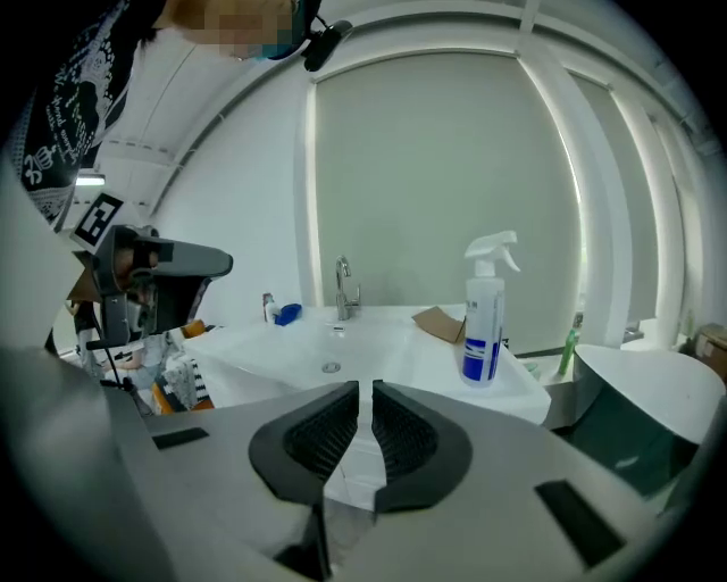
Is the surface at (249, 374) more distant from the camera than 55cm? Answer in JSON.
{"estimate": false}
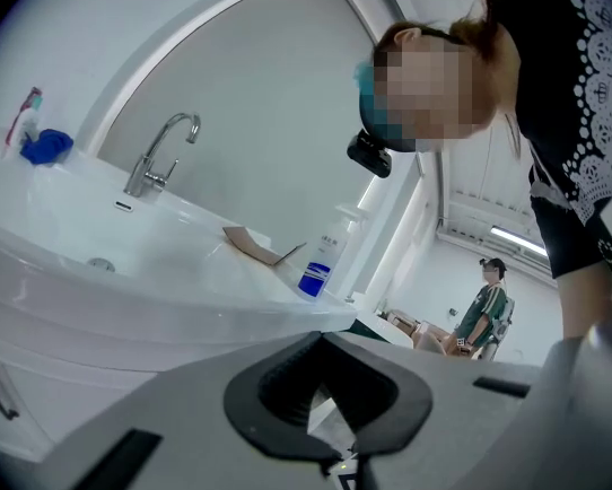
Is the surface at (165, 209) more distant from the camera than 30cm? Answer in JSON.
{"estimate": true}
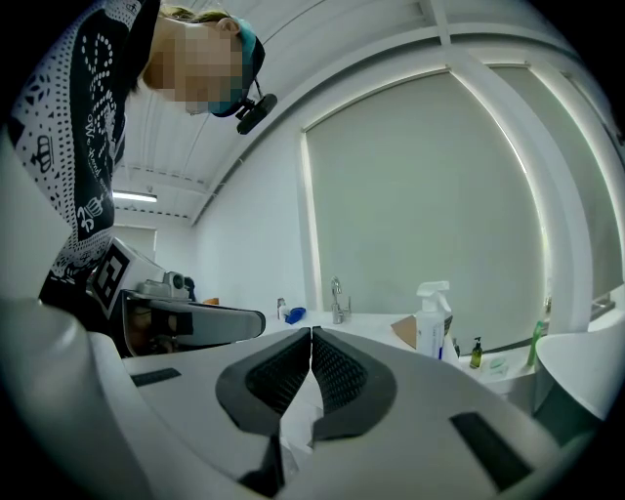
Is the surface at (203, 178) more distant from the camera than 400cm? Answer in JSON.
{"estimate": false}
